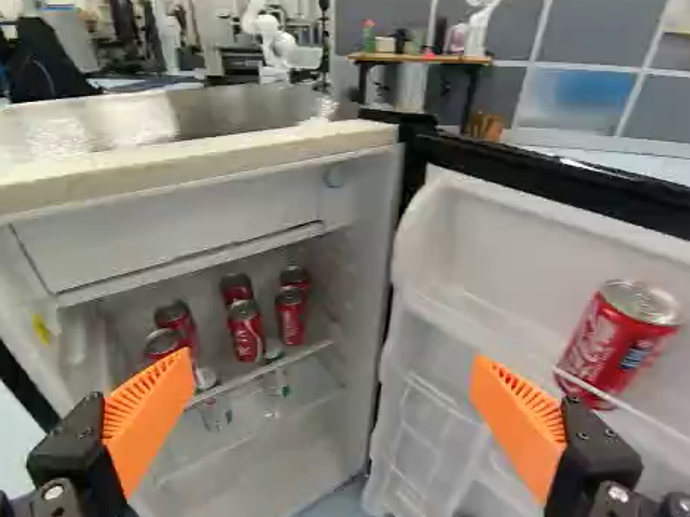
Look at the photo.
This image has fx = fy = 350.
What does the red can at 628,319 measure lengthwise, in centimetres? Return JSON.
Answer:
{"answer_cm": 9.1}
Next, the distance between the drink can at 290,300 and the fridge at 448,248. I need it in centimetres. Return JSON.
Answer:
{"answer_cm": 30.1}
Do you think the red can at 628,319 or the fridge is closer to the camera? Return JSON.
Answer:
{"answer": "red can"}
